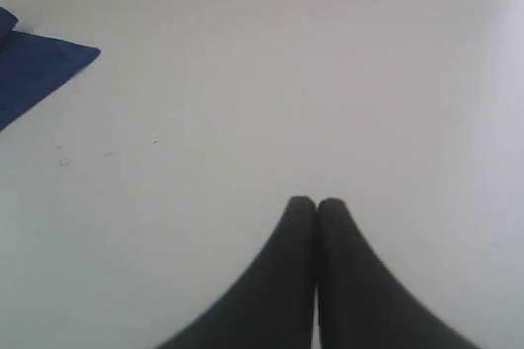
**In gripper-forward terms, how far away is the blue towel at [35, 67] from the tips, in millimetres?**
The forward offset of the blue towel at [35, 67] from the gripper's fingertips along the gripper's axis is 326 millimetres.

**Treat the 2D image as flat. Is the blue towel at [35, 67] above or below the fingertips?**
In the 2D image, the blue towel at [35, 67] is above the fingertips.

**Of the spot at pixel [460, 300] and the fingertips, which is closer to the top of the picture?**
The fingertips are nearer the top of the picture than the spot at pixel [460, 300].

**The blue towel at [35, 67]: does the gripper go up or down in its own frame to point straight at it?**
In the tool frame, the vertical direction toward the blue towel at [35, 67] is down.

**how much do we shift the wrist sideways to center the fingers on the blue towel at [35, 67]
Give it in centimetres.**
To be in line with the blue towel at [35, 67], the fingertips should slide 25 centimetres to the left.

